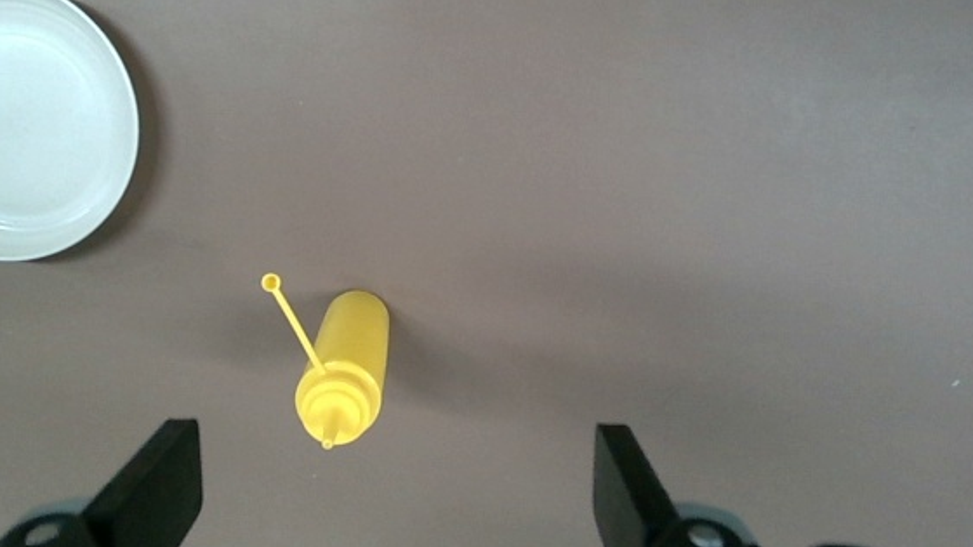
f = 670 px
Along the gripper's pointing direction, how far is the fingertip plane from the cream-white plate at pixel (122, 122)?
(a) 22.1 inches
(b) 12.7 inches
b
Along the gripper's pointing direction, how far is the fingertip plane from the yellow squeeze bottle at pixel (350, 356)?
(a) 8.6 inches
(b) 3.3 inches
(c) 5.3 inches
a
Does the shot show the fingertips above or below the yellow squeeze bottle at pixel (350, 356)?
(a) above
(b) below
b
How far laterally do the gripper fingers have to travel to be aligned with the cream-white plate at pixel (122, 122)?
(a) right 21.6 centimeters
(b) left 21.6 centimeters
b
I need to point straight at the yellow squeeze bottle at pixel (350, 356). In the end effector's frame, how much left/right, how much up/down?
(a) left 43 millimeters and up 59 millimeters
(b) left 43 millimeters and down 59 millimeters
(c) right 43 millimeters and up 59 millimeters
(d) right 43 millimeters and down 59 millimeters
b
